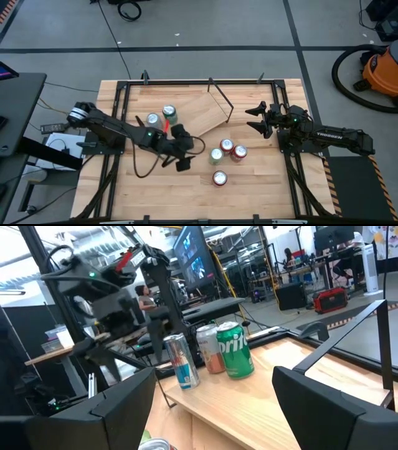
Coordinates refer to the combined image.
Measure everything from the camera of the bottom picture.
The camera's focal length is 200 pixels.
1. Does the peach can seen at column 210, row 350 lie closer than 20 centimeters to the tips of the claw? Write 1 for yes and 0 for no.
0
